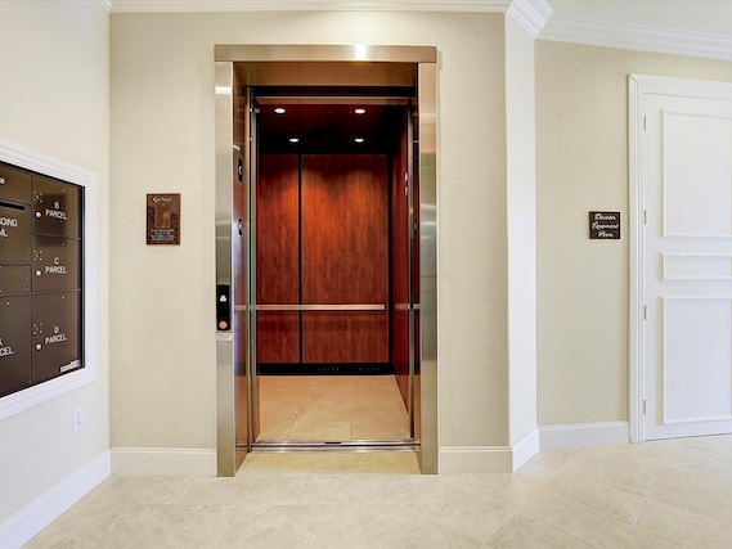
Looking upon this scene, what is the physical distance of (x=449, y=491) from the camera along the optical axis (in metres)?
2.23

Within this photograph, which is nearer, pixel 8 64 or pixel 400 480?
pixel 8 64

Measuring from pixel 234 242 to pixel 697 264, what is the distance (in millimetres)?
3125

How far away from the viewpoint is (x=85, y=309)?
2229 mm

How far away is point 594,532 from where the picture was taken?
74.1 inches

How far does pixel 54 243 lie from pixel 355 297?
9.89 ft

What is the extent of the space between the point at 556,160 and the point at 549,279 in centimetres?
79

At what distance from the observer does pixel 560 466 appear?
2512 mm

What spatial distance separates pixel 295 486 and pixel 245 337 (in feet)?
3.04

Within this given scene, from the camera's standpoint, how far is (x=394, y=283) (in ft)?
14.4

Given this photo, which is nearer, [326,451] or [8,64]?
[8,64]

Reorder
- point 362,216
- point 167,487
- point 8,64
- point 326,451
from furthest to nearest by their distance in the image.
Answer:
point 362,216, point 326,451, point 167,487, point 8,64

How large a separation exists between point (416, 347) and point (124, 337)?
1.81 m

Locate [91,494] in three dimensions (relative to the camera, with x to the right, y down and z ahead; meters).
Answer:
(-1.45, 1.16, 2.22)

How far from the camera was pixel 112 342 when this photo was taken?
2.43 metres

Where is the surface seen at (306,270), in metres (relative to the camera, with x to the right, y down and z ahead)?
(-0.66, -0.04, 4.66)

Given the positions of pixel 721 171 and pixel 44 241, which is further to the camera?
pixel 721 171

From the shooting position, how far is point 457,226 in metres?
2.42

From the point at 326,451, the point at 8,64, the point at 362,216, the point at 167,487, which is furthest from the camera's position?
the point at 362,216

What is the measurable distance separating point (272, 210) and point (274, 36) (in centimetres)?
240

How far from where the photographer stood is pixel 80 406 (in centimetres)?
220

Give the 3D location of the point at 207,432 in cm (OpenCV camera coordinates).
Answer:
(-92, 92, 243)

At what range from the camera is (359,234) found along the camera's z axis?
15.2 feet
